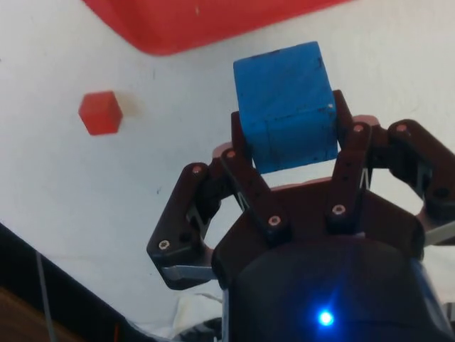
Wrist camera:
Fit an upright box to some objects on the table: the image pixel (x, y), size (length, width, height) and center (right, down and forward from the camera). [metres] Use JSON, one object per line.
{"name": "small red cube", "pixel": [101, 113], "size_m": [0.031, 0.030, 0.030], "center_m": [-0.121, -0.058, 0.422]}

